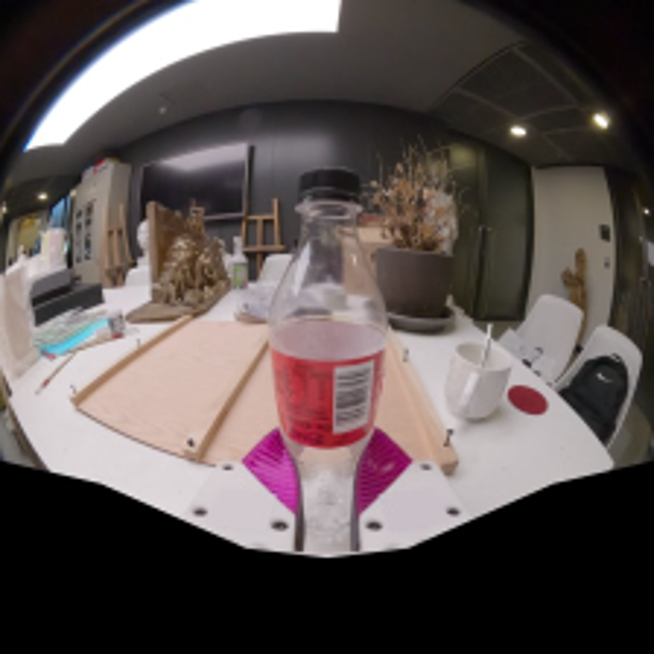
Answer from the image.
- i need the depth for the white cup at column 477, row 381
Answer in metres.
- About 0.261 m.
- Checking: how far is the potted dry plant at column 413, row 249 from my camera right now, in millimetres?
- I'd say 629 mm.
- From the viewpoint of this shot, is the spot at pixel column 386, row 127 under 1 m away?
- nope
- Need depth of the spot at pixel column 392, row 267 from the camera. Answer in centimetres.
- Maybe 61.8 cm.
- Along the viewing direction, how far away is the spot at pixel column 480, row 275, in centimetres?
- Estimated at 300.0 cm.
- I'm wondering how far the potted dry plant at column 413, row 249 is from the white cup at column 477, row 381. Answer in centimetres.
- Around 45.7 cm, point to point.
